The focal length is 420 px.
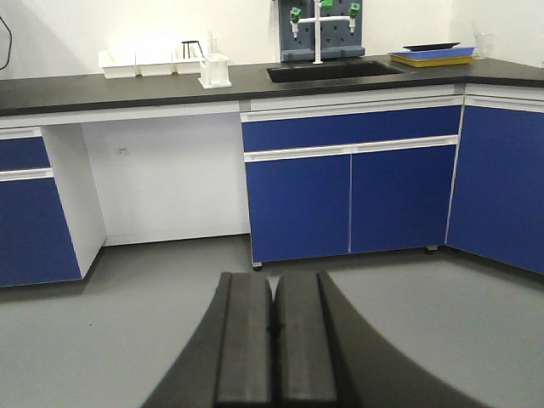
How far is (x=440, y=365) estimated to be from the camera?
4.080 feet

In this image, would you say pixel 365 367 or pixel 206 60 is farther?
pixel 206 60

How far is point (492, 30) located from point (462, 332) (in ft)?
4.082

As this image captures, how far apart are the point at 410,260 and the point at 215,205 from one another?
891 millimetres

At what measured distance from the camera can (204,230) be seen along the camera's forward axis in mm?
2003

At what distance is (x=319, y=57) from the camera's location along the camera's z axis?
1937mm

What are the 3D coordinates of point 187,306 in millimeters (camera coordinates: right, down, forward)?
(-321, 435, 1588)

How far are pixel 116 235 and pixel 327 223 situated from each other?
1.006m

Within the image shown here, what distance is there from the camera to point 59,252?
159.9 cm

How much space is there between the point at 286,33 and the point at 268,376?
6.826ft

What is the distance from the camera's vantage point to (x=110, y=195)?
1894mm

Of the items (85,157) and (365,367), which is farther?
(85,157)

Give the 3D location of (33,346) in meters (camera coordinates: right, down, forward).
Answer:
(-0.809, 0.526, 1.433)

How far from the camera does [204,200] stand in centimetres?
194.0

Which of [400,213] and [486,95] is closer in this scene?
[486,95]

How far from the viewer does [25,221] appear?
1.538m

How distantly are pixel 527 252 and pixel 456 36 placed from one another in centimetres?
109.4

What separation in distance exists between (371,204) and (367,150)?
22.3 cm

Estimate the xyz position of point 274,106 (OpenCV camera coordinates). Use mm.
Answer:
(5, -289, 1437)

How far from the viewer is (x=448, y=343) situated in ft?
4.324

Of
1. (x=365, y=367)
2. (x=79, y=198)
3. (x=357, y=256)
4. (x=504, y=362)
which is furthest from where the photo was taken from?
(x=357, y=256)

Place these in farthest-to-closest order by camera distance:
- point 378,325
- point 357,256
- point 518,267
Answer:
point 357,256 > point 518,267 > point 378,325

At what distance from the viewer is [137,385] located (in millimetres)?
1256
